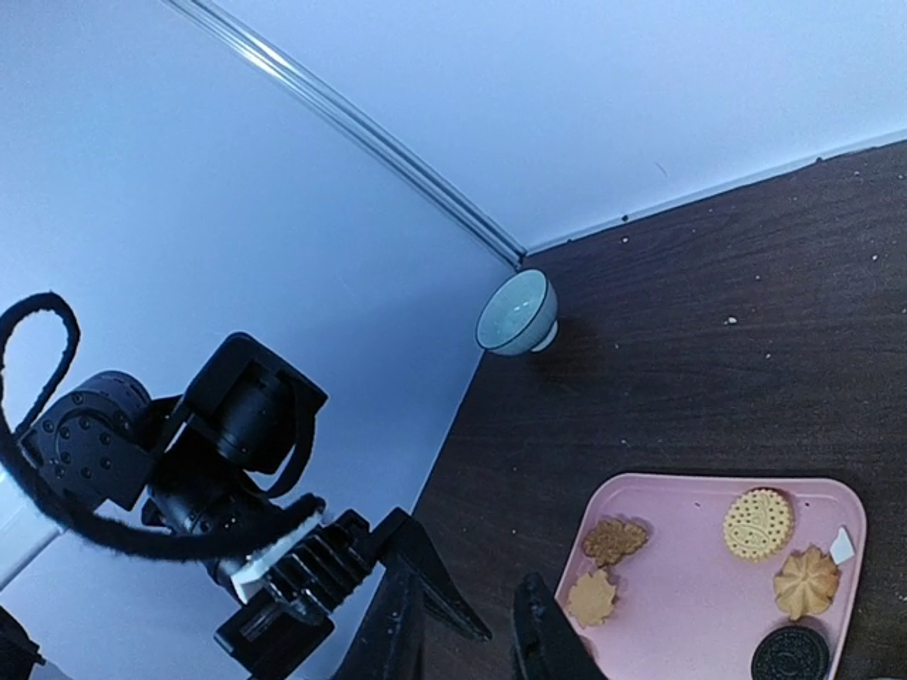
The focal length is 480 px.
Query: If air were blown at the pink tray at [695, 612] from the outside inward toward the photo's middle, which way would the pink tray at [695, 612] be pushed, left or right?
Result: left
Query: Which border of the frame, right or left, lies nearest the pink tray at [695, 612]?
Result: right
